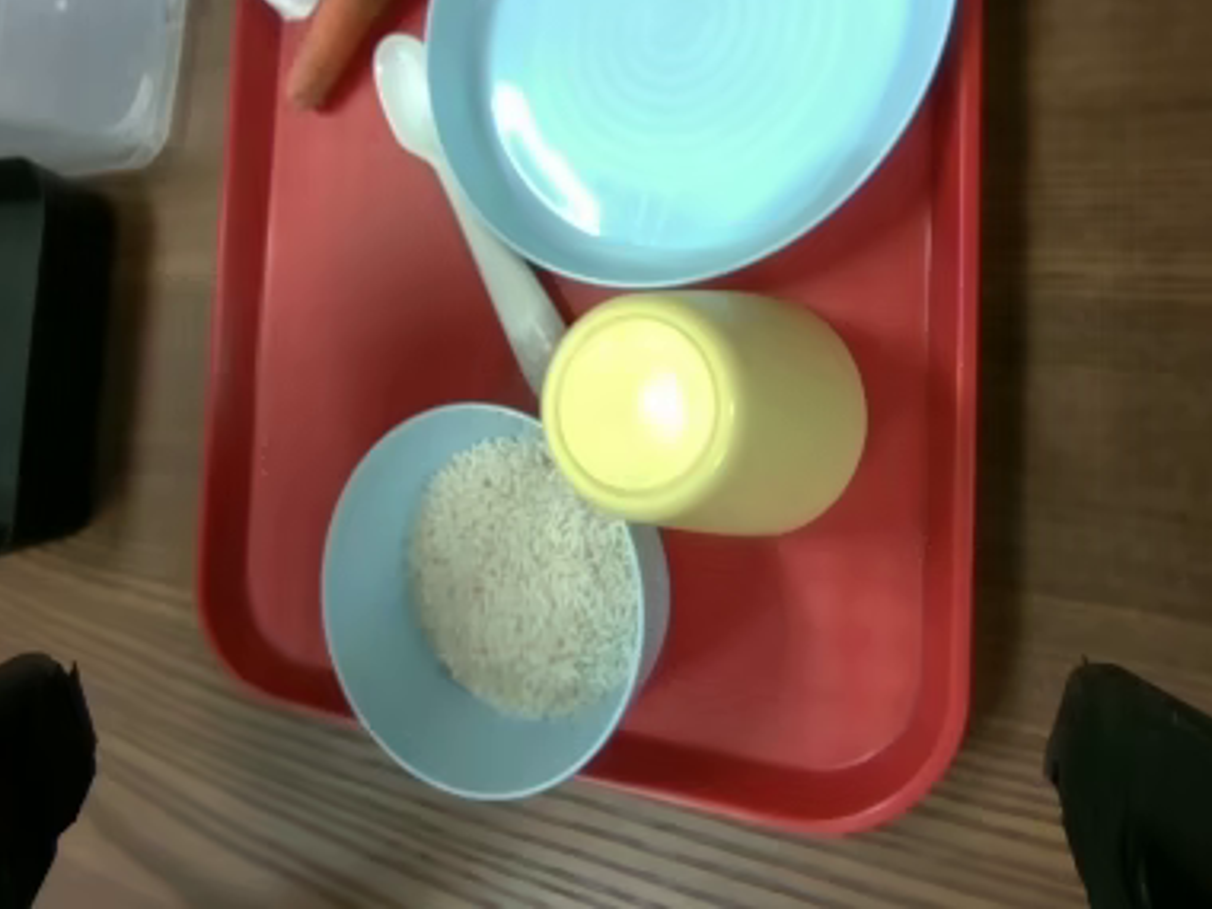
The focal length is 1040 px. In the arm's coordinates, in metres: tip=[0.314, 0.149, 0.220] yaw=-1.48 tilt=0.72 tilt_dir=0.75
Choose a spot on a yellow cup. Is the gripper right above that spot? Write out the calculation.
Yellow cup: at (706, 393)
Where the gripper would land: (943, 546)
Error right in the picture ≈ -0.041 m
Error up in the picture ≈ 0.038 m
Picture right, in the arm's axes = (cos(yaw), sin(yaw)) = (cos(-1.48), sin(-1.48)) = (0.091, -0.996)
Picture up, in the arm's axes = (-sin(yaw), cos(yaw)) = (0.996, 0.091)
Move = error right · picture right + error up · picture up = -0.041 · (0.091, -0.996) + 0.038 · (0.996, 0.091) = (0.034, 0.044) m
New position = tip + move = (0.314, 0.149) + (0.034, 0.044) = (0.348, 0.193) m
Distance to move = √(0.034² + 0.044²) = 0.056 m
Lined up (within 0.02 m)? 0.056 ≥ 0.02, so no
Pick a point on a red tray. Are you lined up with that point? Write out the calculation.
Red tray: at (789, 731)
Where the gripper would land: (943, 546)
Error right in the picture ≈ -0.049 m
Error up in the picture ≈ -0.059 m
Picture right, in the arm's axes = (cos(yaw), sin(yaw)) = (cos(-1.48), sin(-1.48)) = (0.091, -0.996)
Picture up, in the arm's axes = (-sin(yaw), cos(yaw)) = (0.996, 0.091)
Move = error right · picture right + error up · picture up = -0.049 · (0.091, -0.996) + (-0.059) · (0.996, 0.091) = (-0.063, 0.043) m
New position = tip + move = (0.314, 0.149) + (-0.063, 0.043) = (0.251, 0.192) m
Distance to move = √((-0.063)² + 0.043²) = 0.076 m
Lined up (within 0.02 m)? 0.076 ≥ 0.02, so no
